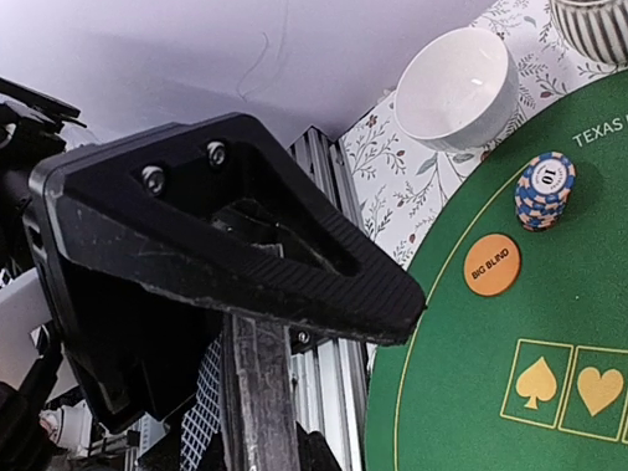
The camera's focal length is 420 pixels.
Which side of the frame should the white ceramic bowl at <457, 86> be slid toward to align with the gripper? Left.
To close up the space between the gripper and the orange disc, which way should the gripper move sideways? Right.
If the white ceramic bowl at <457, 86> is your reference, is the orange disc up or down in this image? Down.
Is a 20 cm forward movement of the gripper going to undershoot the white ceramic bowl at <457, 86> with the fingertips? Reply YES or NO. YES.
